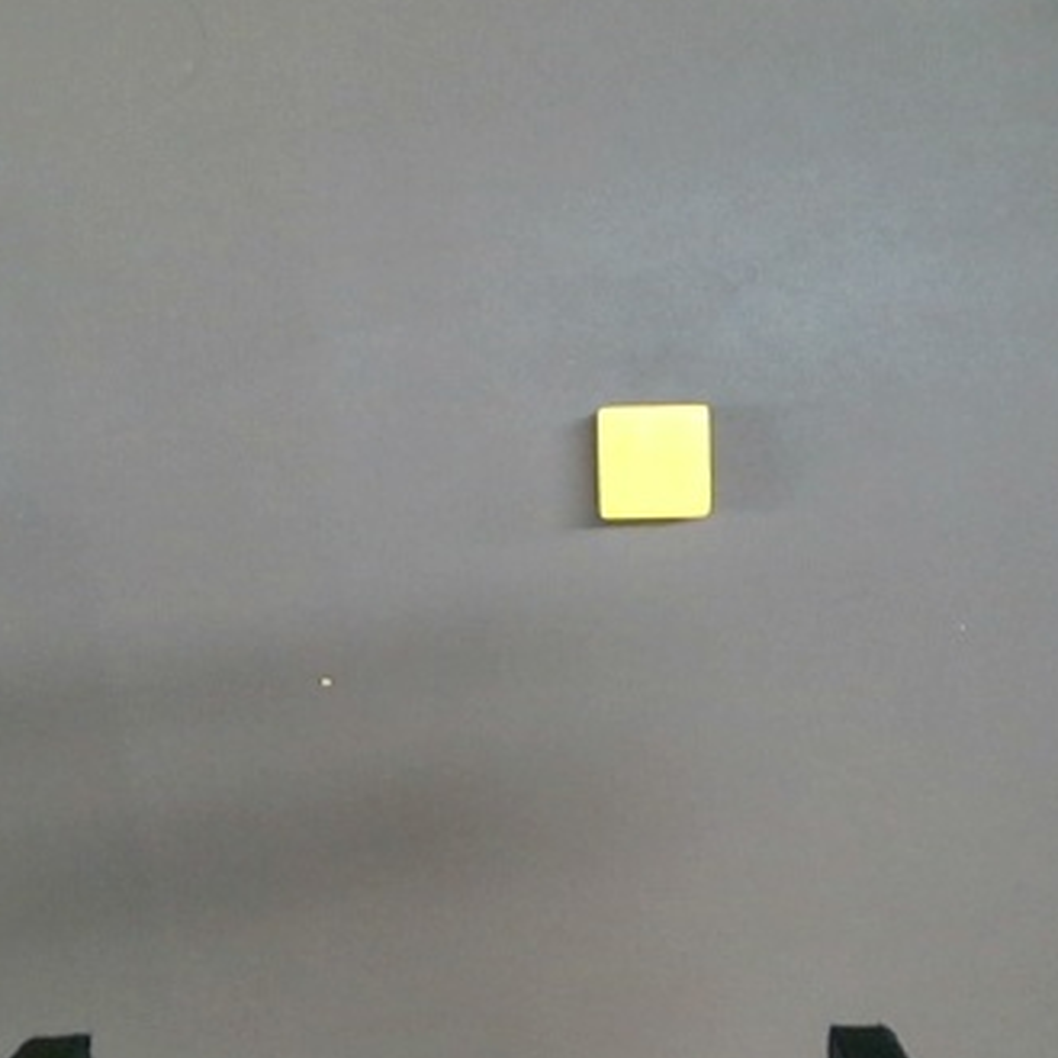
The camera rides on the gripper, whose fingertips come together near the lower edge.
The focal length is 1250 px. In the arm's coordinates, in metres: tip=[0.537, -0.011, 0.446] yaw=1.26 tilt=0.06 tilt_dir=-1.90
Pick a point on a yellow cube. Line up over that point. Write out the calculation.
Yellow cube: pixel (654, 442)
Where the gripper would land: (566, 616)
Offset right in the image ≈ 0.040 m
Offset up in the image ≈ 0.083 m
Image right, in the arm's axes = (cos(yaw), sin(yaw)) = (cos(1.26), sin(1.26)) = (0.306, 0.952)
Image up, in the arm's axes = (-sin(yaw), cos(yaw)) = (-0.952, 0.306)
Move = offset right × image right + offset up × image up = 0.040 × (0.306, 0.952) + 0.083 × (-0.952, 0.306) = (-0.067, 0.063) m
New position = tip + move = (0.537, -0.011) + (-0.067, 0.063) = (0.470, 0.052) m
Length of the move = √((-0.067)² + 0.063²) = 0.092 m
Lined up before moving (within 0.02 m)? 0.092 ≥ 0.02, so no
